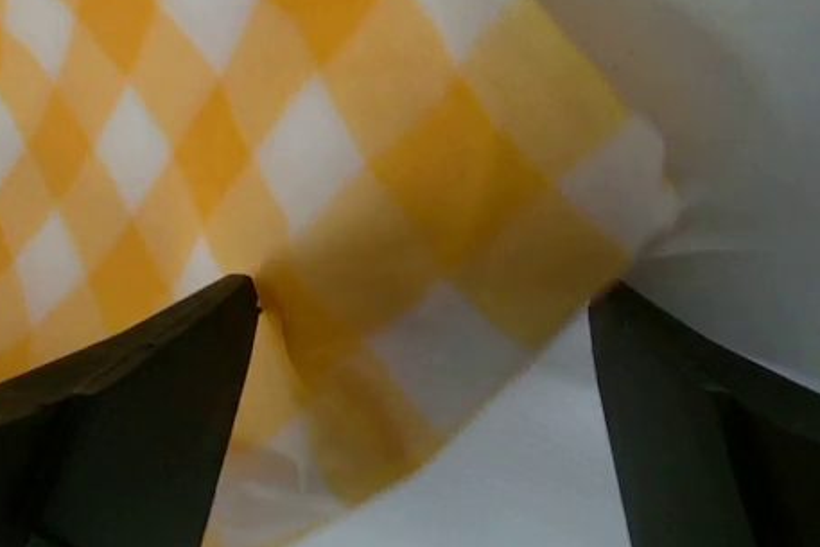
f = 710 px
Prompt: sideways offset the cloth at (x=187, y=36) vs gripper
Use mm. Leave out the unit. Count right as positive.
Response: -56

Prompt: Would moving the gripper 110 millimeters in its pointing direction leave it still before the cloth at (x=187, y=36)?
Response: No.

